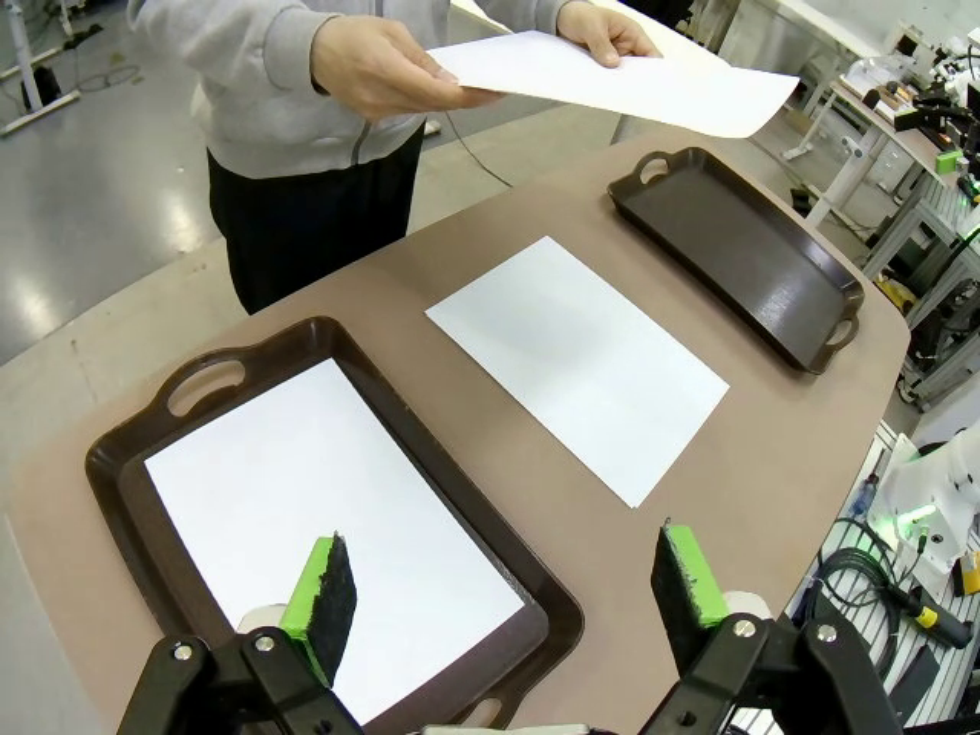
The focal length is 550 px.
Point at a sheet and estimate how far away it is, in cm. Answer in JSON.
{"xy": [610, 383], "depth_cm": 58.6}
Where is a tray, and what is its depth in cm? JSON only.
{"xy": [699, 210], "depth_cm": 78.6}
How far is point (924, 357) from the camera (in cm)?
191.4
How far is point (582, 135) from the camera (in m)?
2.519
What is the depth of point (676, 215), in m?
0.766
